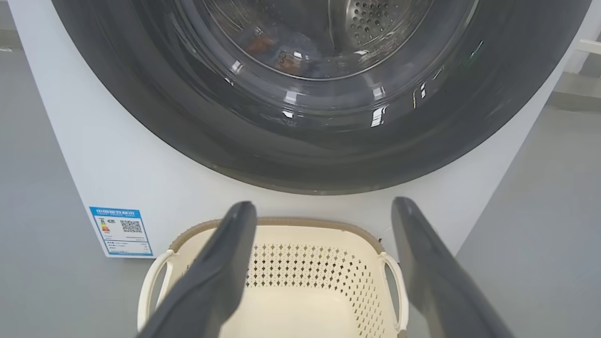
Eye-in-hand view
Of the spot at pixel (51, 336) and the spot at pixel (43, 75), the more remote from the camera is the spot at pixel (51, 336).
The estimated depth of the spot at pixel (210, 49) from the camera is 36.1 cm.
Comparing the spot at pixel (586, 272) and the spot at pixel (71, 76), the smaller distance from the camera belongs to the spot at pixel (71, 76).
